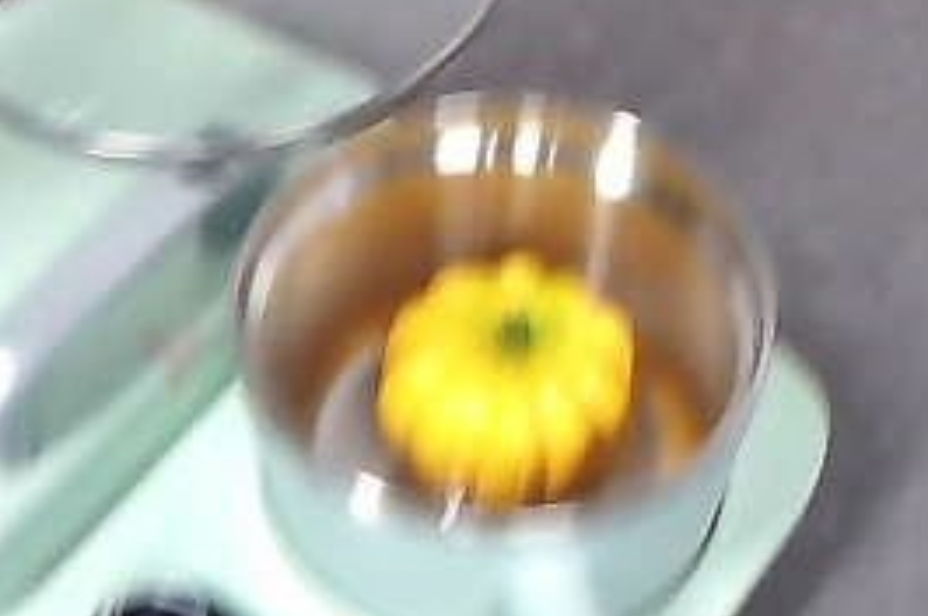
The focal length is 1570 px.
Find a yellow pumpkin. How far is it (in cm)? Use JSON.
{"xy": [509, 358], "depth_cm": 48.2}
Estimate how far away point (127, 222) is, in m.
0.49
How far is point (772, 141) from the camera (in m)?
0.67
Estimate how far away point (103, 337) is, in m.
0.49
